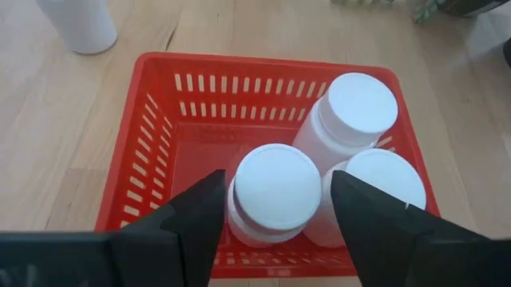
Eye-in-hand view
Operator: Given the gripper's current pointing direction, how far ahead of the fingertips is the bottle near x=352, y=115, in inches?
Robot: Something like 1.2 in.
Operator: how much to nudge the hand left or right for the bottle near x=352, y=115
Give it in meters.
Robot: Roughly 0.038 m to the right for the bottle near x=352, y=115.
